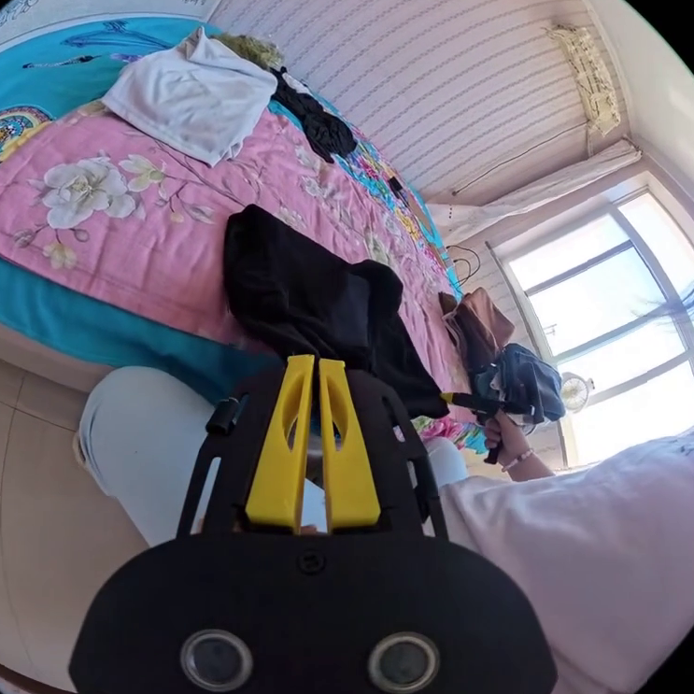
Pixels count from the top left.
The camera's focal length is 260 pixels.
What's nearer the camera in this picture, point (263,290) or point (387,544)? Point (387,544)
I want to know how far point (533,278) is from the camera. 2452 mm
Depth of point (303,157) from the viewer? 767 mm
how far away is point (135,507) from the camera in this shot 205 mm
